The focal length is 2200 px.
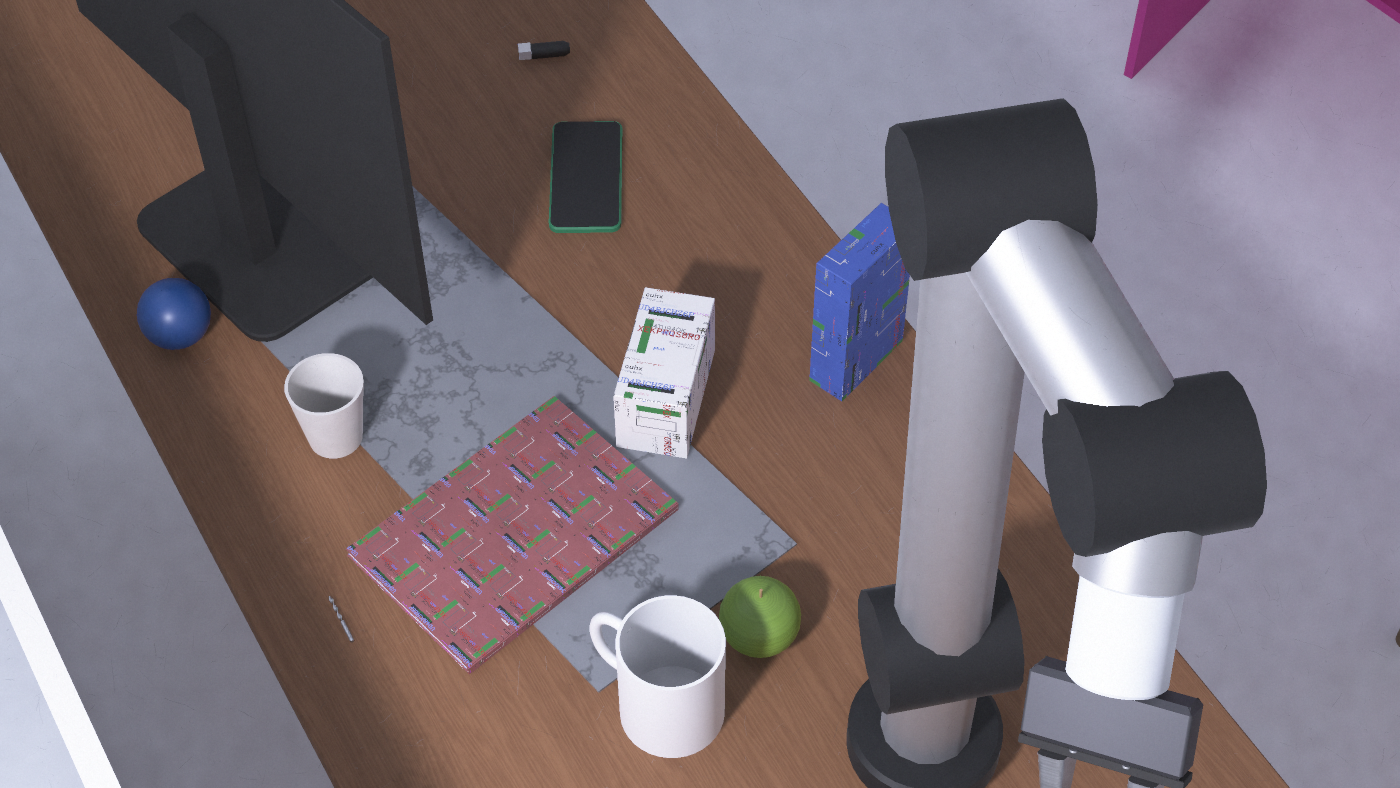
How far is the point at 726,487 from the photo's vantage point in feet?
6.385

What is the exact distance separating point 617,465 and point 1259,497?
79.0 centimetres

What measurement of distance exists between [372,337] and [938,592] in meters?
0.711

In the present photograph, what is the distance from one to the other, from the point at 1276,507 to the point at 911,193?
1590 mm

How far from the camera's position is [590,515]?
1.916 m

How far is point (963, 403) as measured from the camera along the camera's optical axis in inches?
55.34

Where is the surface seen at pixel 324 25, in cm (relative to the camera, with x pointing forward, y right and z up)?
(170.7, -29.2, 28.7)

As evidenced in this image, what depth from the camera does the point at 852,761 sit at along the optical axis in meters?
1.772

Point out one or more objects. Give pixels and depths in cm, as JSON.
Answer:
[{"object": "book", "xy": [511, 533], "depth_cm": 190.4}, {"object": "plug", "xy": [543, 50], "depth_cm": 226.8}]

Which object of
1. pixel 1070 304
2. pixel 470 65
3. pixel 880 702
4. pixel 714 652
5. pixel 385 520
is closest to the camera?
pixel 1070 304

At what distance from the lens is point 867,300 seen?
6.312ft

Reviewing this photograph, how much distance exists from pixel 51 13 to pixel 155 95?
177 millimetres

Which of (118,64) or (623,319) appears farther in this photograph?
(118,64)

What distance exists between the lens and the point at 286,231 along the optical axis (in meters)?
2.118

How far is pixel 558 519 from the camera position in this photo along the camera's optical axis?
1.913m

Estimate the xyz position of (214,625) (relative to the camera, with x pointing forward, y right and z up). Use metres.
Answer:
(2.641, -0.584, -0.279)

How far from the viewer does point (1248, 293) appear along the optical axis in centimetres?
295.3

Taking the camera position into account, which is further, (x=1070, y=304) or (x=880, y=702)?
(x=880, y=702)
